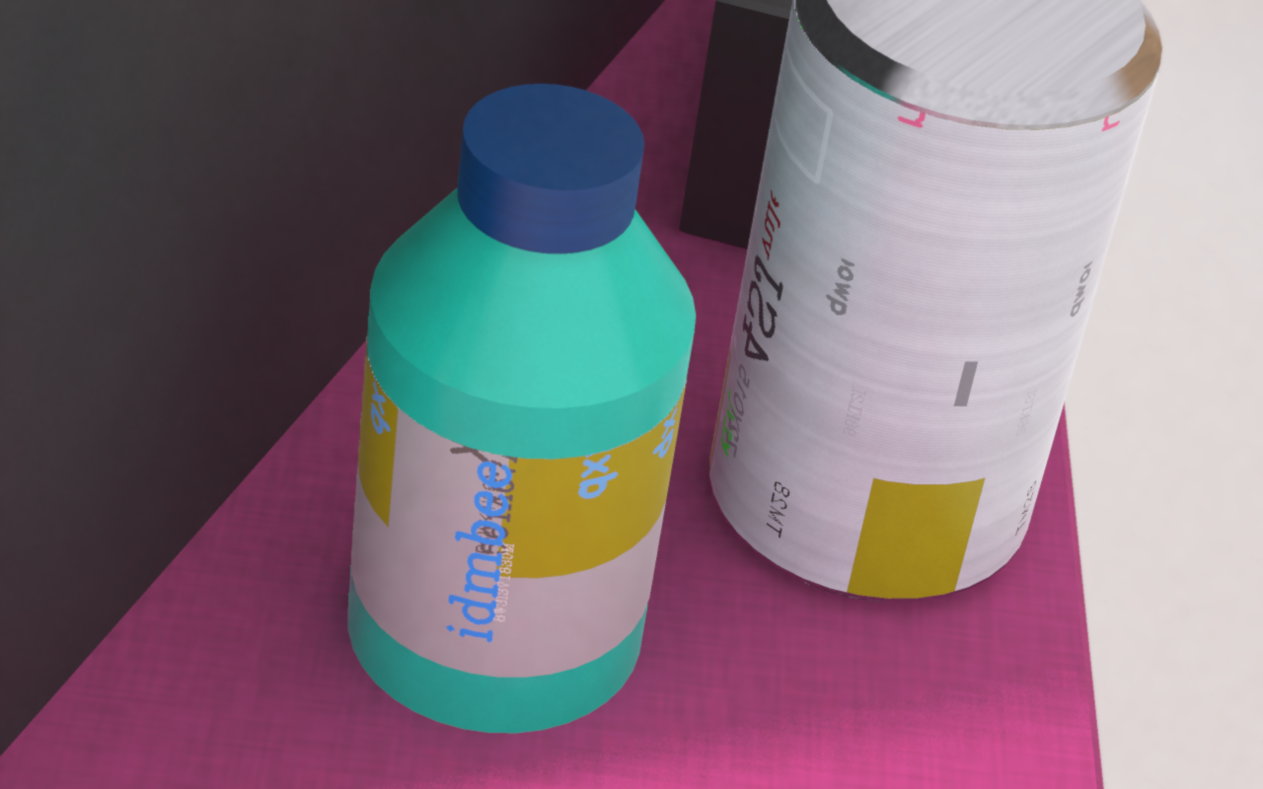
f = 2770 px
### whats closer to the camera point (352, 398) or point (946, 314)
Point (946, 314) is the nearer one.

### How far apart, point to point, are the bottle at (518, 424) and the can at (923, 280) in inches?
My estimate is 3.2 in.

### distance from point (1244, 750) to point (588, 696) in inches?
That's roughly 50.8 in.

